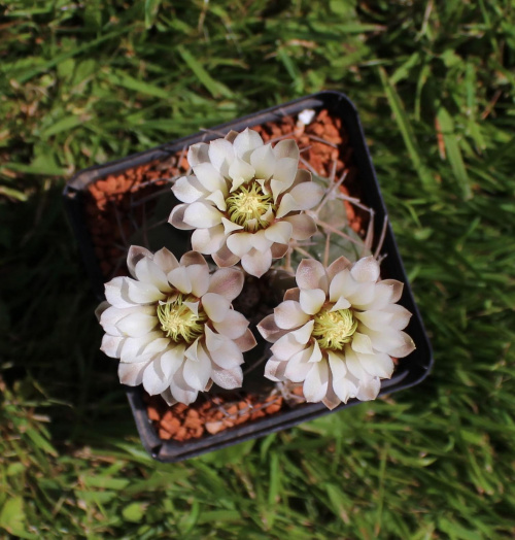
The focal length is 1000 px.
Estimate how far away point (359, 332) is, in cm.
24.9
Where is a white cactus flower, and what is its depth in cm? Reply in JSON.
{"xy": [338, 331], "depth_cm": 24.1}
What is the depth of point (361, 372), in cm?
24.2
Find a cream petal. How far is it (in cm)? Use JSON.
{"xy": [316, 382], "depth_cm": 24.2}
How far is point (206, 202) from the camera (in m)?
0.25
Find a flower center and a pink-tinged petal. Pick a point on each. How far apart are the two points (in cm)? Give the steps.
Flower center: pixel (181, 318), depth ≈ 24.4 cm
Pink-tinged petal: pixel (300, 198), depth ≈ 24.2 cm
Difference in the image plane ≈ 4.1 cm
Depth difference = 24.4 - 24.2 = 0.2 cm
Straight-line distance = sqrt(difference in the image plane^2 + depth difference^2) = sqrt(4.1^2 + 0.2^2) = 4.1 cm
